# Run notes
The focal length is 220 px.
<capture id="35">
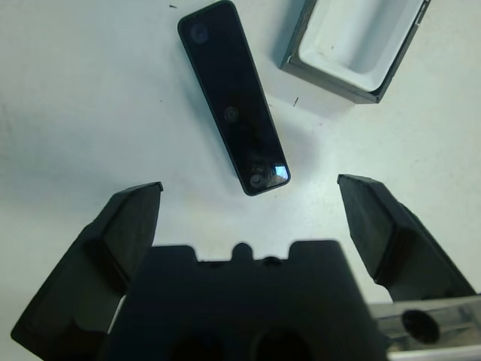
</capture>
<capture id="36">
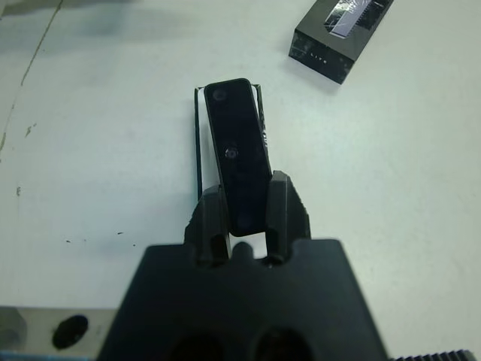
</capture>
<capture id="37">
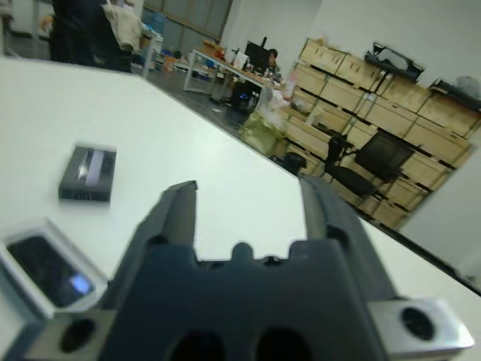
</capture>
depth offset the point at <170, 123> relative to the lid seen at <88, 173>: 321 millimetres.
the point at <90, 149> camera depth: 335 millimetres.
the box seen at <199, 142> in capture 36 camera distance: 166 millimetres.
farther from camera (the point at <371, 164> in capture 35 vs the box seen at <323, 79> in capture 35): The point at <371, 164> in capture 35.
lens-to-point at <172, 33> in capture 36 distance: 198 millimetres.
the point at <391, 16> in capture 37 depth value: 2554 millimetres.
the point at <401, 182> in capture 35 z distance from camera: 143 millimetres.
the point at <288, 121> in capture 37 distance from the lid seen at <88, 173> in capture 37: 2940 millimetres.
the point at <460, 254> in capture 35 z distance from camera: 163 millimetres.
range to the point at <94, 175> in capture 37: 295 millimetres.
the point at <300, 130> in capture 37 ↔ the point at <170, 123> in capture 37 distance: 2556 millimetres.
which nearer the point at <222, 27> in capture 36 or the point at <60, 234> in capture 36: The point at <60, 234> in capture 36.
